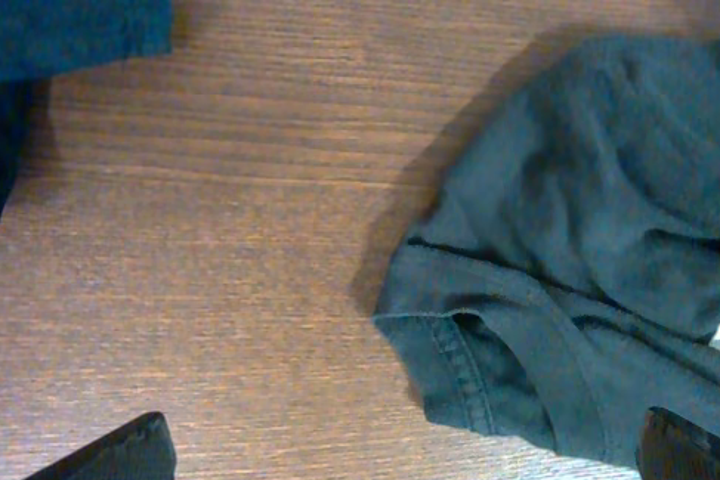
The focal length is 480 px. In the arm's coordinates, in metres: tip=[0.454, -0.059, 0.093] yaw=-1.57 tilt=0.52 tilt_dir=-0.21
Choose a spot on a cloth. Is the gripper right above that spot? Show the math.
Cloth: pixel (9, 42)
Spot straight below the gripper: (377, 362)
Offset right in the picture: about -0.117 m
Offset up in the picture: about 0.104 m
Picture right, in the arm's axes = (cos(yaw), sin(yaw)) = (cos(-1.57), sin(-1.57)) = (0.001, -1.000)
Picture up, in the arm's axes = (-sin(yaw), cos(yaw)) = (1.000, 0.001)
Move = offset right * picture right + offset up * picture up = -0.117 * (0.001, -1.000) + 0.104 * (1.000, 0.001) = (0.104, 0.117) m
Goal = tip + move = (0.454, -0.059) + (0.104, 0.117) = (0.558, 0.058) m
Distance to move = sqrt(0.104^2 + 0.117^2) = 0.157 m
Lined up (within 0.02 m)? 0.157 >= 0.02, so no
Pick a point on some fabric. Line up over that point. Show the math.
Fabric: pixel (636, 266)
Spot straight below the gripper: (377, 362)
Offset right in the picture: about 0.108 m
Offset up in the picture: about 0.040 m
Picture right, in the arm's axes = (cos(yaw), sin(yaw)) = (cos(-1.57), sin(-1.57)) = (0.001, -1.000)
Picture up, in the arm's axes = (-sin(yaw), cos(yaw)) = (1.000, 0.001)
Move = offset right * picture right + offset up * picture up = 0.108 * (0.001, -1.000) + 0.040 * (1.000, 0.001) = (0.040, -0.108) m
Goal = tip + move = (0.454, -0.059) + (0.040, -0.108) = (0.494, -0.167) m
Distance to move = sqrt(0.040^2 + (-0.108)^2) = 0.115 m
Lined up to begin with (within 0.02 m)? 0.115 >= 0.02, so no
